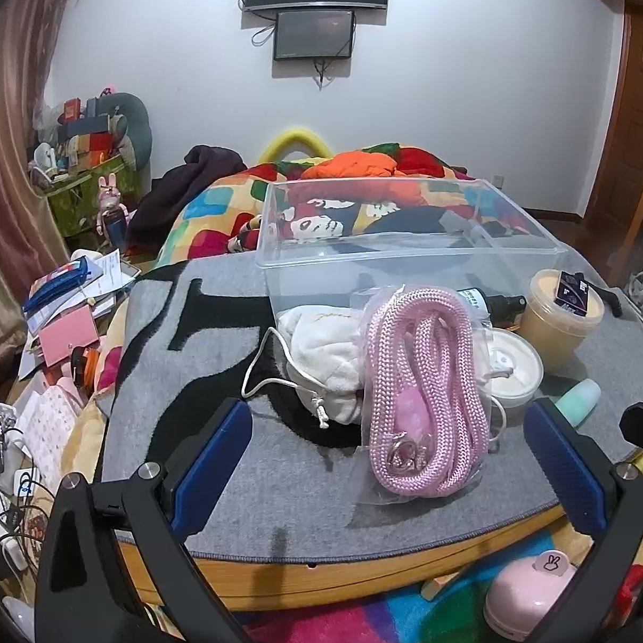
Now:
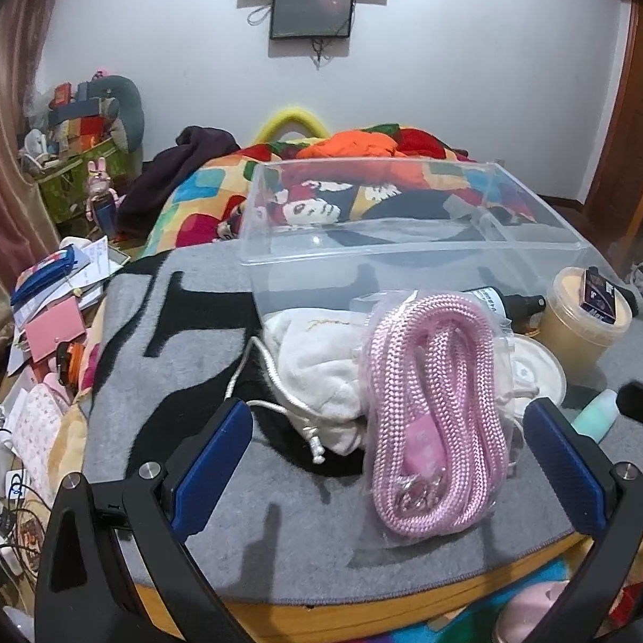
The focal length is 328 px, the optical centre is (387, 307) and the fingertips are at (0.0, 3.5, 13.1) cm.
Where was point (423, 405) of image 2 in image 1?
[411, 378]
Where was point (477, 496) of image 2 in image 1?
[461, 463]
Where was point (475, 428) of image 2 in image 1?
[458, 404]
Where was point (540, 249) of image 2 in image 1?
[521, 254]
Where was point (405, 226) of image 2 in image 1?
[402, 239]
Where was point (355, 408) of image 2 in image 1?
[355, 382]
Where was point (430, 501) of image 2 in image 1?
[418, 464]
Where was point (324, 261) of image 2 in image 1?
[329, 265]
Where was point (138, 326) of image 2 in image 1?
[161, 325]
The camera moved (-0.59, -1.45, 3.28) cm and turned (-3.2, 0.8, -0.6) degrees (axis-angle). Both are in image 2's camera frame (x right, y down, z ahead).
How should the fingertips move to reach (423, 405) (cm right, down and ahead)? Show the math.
Match in image 1: (411, 378)
Lens distortion: small
Corrected for the turn = (411, 378) rotated by (3.2, -0.8, 0.6) degrees = (406, 359)
Parallax in y = 359 - 405 = -46 px
Pixels from centre = 359 - 307 = 52 px
Depth = (focal length * move down - pixels from centre * move ahead) / parallax = (328 * (-1.45) - 52 * 3.28) / (-46) = (-475.6 - 170.56) / (-46) = -646.16 / (-46) = 14.0 cm
Right of the camera = (x - centre x) * depth / focal length = (423 - 387) * 14.0 / 328 = 1.5 cm
Down from the camera = (y - centre y) * depth / focal length = (405 - 307) * 14.0 / 328 = 4.2 cm
Offset = (right, down, depth) - fingertips = (1.5, 4.2, 14.0) - (0.0, 3.5, 13.1) = (1.5, 0.7, 0.9) cm
Would closing now pinch that exact spot? maybe
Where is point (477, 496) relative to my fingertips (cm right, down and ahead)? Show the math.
Match in image 1: (461, 463)
Lens distortion: too large to triangulate
Depth by eye ~ 13.6 cm
Right of the camera ~ 4.3 cm
Down from the camera ~ 9.2 cm
Offset = (right, down, depth) - fingertips = (4.3, 9.2, 13.6) - (0.0, 3.5, 13.1) = (4.3, 5.7, 0.5) cm
Would closing now pinch that exact spot? no
